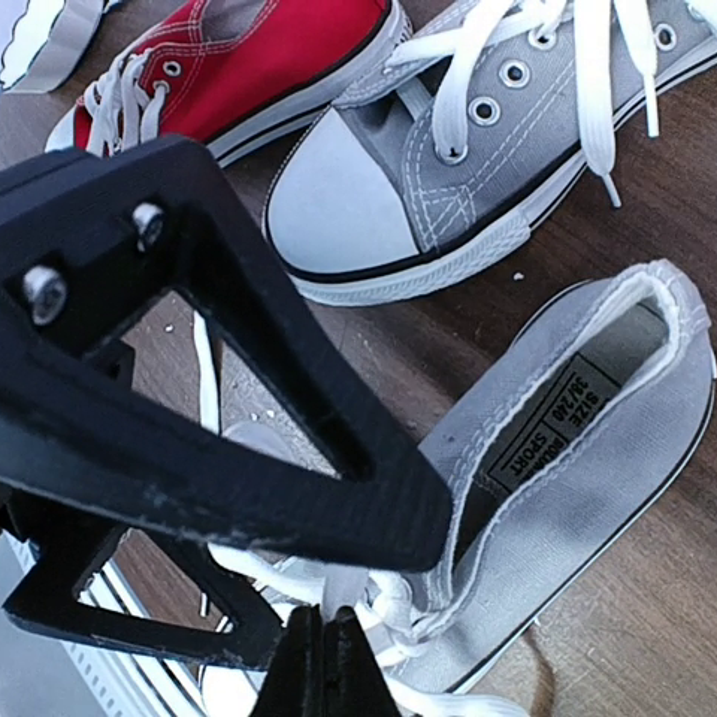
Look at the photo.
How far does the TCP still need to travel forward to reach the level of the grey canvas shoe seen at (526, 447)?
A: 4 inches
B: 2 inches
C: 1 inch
B

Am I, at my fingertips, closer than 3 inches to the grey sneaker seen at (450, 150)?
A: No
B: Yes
A

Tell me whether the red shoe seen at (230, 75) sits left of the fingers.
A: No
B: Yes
B

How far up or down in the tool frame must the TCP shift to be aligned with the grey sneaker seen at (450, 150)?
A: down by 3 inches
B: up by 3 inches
B

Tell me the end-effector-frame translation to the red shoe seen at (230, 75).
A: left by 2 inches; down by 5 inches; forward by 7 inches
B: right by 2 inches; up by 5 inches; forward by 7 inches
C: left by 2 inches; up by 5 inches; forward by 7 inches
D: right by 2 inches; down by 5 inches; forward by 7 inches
C

